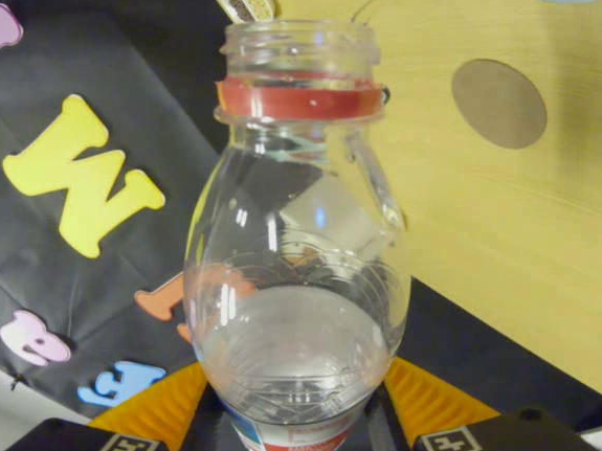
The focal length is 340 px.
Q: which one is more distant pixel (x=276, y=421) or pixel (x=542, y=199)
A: pixel (x=542, y=199)
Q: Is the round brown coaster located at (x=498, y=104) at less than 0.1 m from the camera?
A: no
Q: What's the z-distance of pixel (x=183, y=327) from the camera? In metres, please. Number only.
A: 0.83
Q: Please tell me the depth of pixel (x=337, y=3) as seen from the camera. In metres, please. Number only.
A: 0.28
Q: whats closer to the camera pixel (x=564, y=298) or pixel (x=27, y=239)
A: pixel (x=564, y=298)
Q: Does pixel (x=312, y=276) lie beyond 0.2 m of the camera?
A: no
